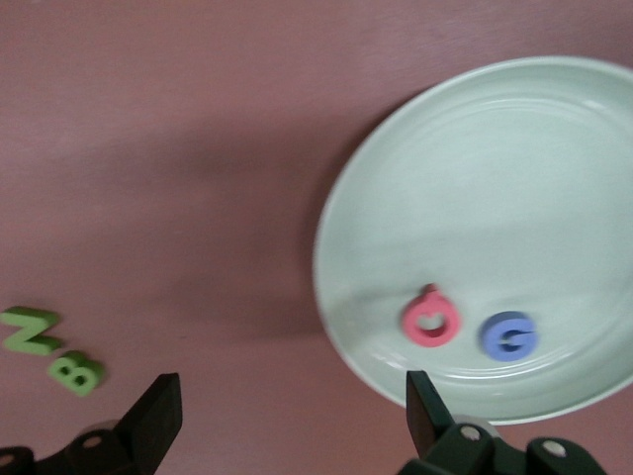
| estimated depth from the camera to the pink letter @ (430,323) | 0.229m |
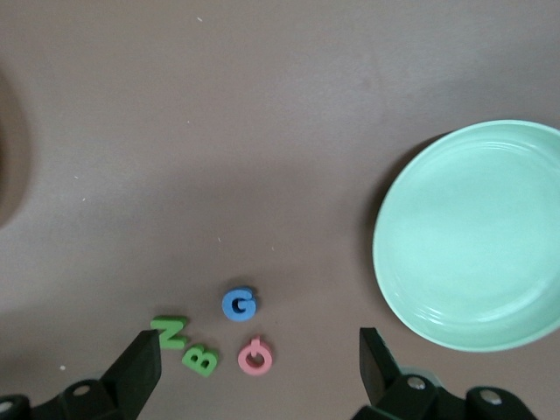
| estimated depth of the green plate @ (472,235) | 0.301m |
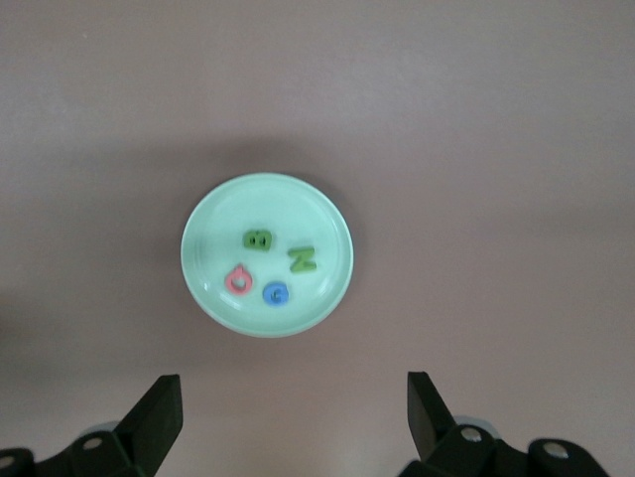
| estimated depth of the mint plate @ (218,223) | 0.453m |
